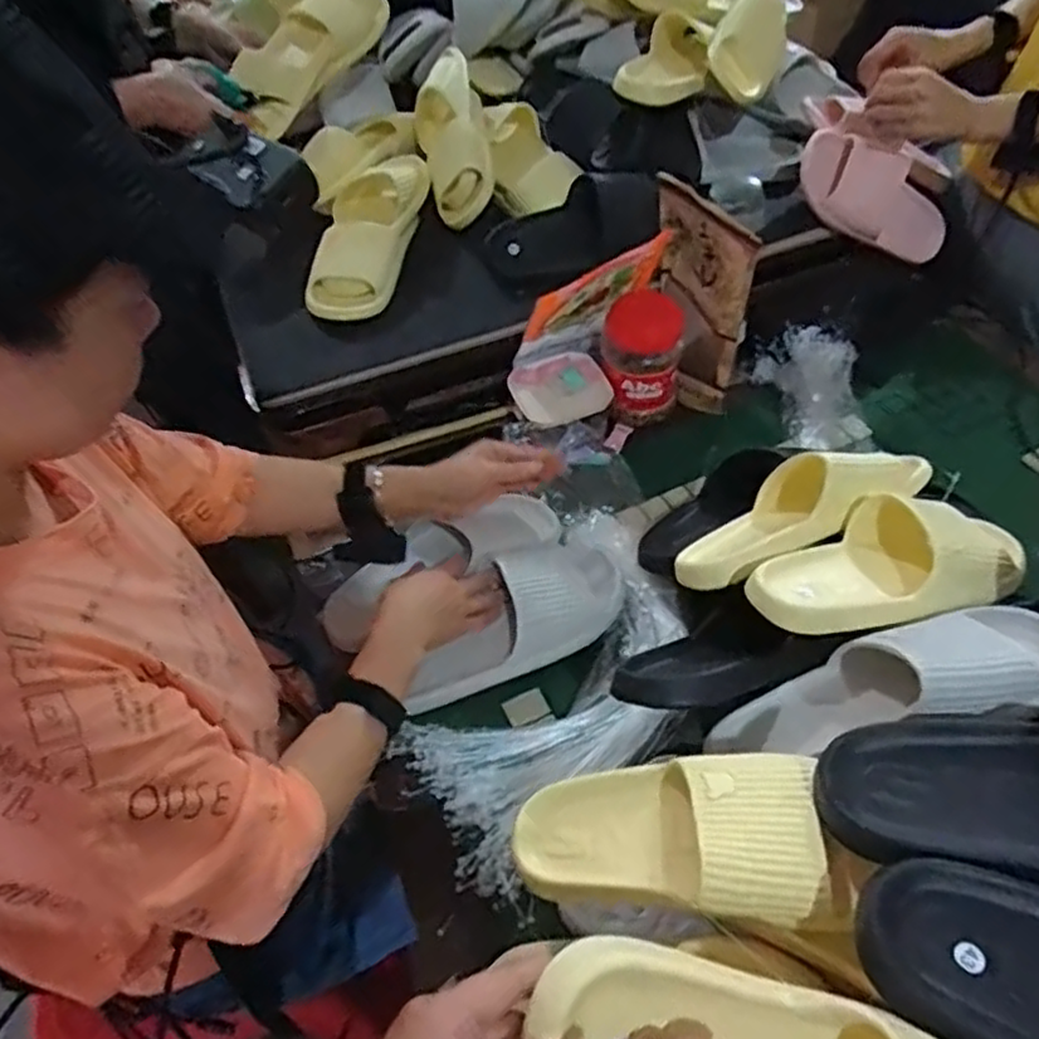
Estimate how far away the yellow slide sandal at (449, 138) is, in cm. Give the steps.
Edge pixels: (437, 59), (469, 224)
Actual span ≈ 22.9 cm
Apparent span = sqrt((469 - 437)^2 + (224 - 59)^2) = 168 px
Focal length ≈ 780 px
Distance = focal length * actual span / apparent span = 780 * 22.9 / 168 = 106.3 cm
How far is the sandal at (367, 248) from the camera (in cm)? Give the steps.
Edge pixels: (398, 155), (339, 322)
Actual span ≈ 22.9 cm
Apparent span = sqrt((398 - 339)^2 + (322 - 155)^2) = 177 px
Distance = focal length * actual span / apparent span = 780 * 22.9 / 177 = 100.9 cm
